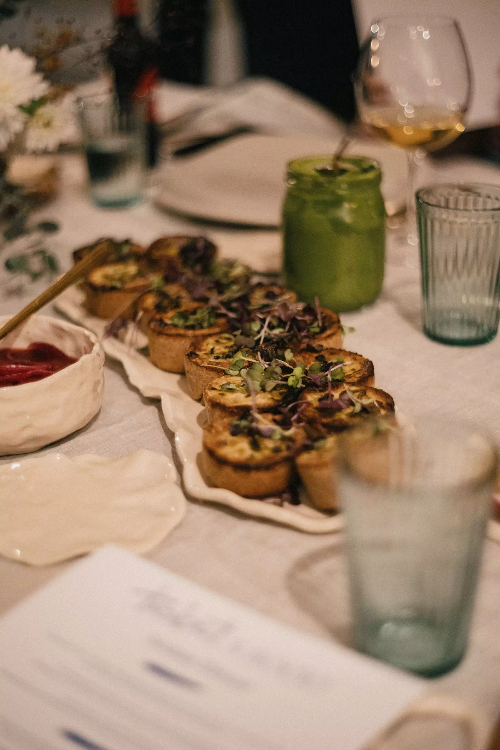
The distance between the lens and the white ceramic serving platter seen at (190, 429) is 30.1 inches.
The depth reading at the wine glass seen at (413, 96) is 42.0 inches.
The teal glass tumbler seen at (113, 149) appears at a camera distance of 46.8 inches.
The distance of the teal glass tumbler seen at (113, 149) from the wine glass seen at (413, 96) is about 12.5 inches.
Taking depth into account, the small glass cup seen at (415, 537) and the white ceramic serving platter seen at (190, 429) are 9.2 inches apart.
